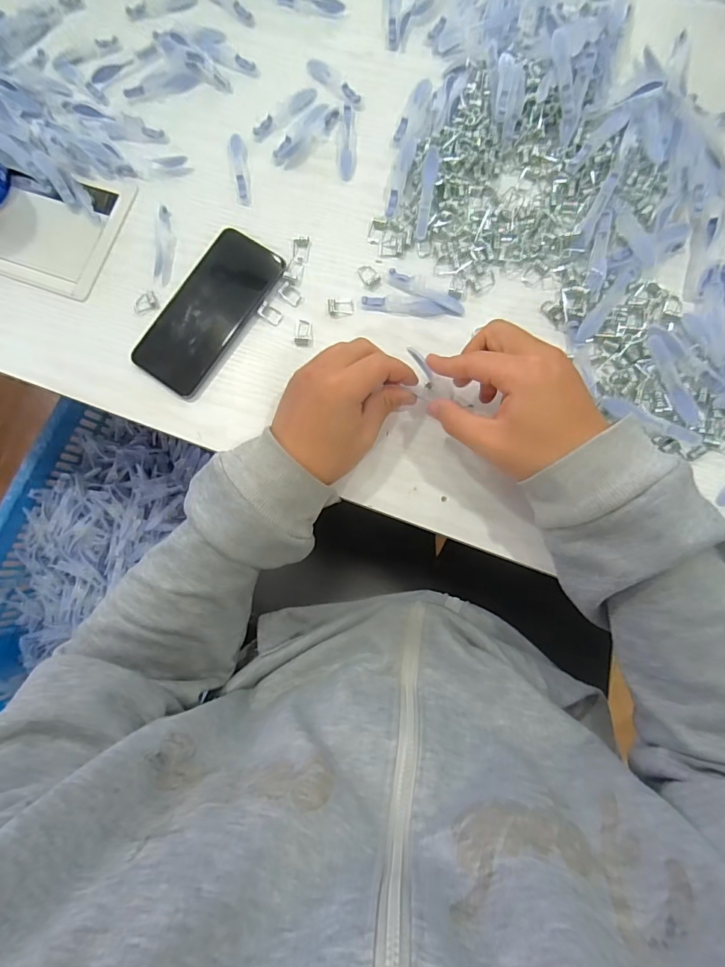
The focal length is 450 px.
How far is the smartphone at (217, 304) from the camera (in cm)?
42.6
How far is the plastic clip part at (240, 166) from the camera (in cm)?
44.7
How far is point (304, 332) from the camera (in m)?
0.42
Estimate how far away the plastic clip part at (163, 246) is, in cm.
44.3
